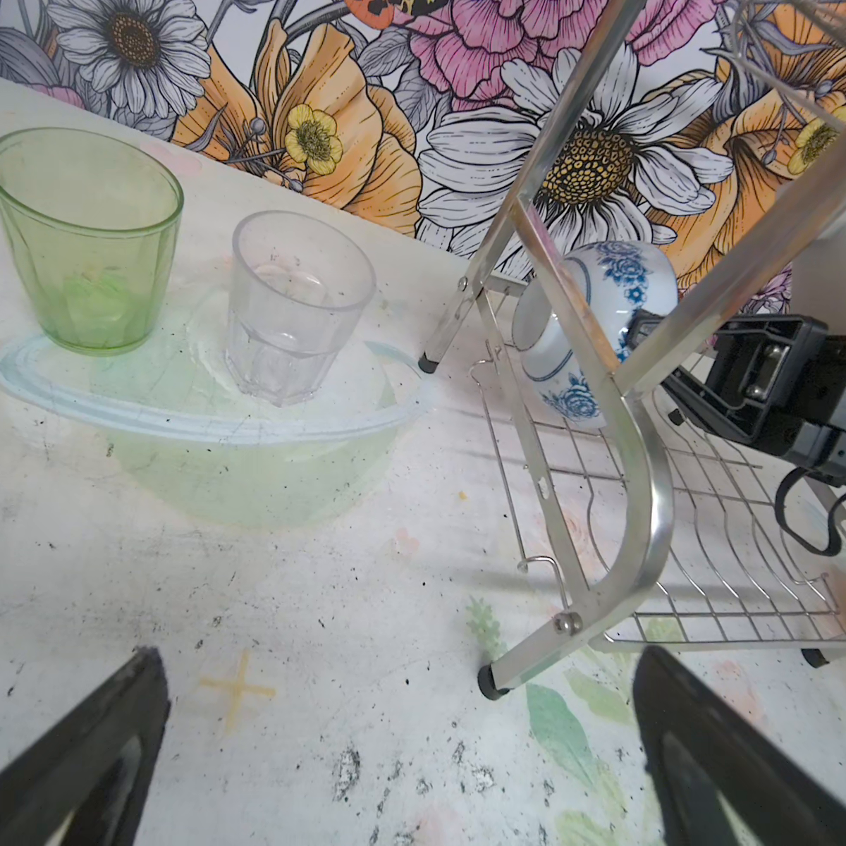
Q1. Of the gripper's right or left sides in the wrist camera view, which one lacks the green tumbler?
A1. right

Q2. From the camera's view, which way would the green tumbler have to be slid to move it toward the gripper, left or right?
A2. right

